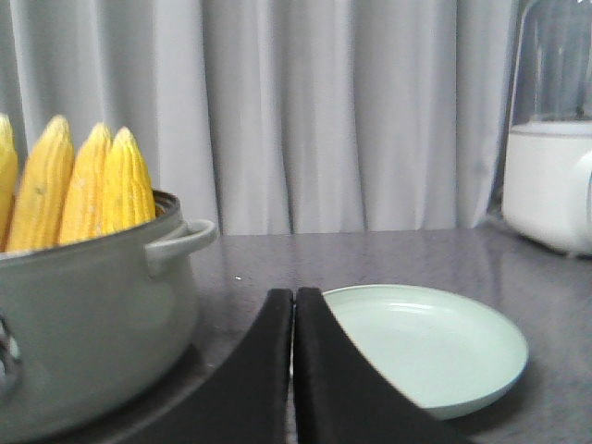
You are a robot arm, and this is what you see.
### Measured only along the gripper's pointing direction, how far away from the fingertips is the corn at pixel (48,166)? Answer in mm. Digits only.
330

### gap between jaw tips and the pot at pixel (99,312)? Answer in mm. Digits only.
228

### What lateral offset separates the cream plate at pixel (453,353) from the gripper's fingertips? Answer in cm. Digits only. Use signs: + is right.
+13.0

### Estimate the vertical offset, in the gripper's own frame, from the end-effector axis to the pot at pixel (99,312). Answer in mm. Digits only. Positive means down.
+102

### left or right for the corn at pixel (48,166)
left

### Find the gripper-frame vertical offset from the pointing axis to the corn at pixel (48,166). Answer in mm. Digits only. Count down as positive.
+52

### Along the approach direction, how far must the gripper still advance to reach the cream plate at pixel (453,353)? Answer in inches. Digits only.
8.2

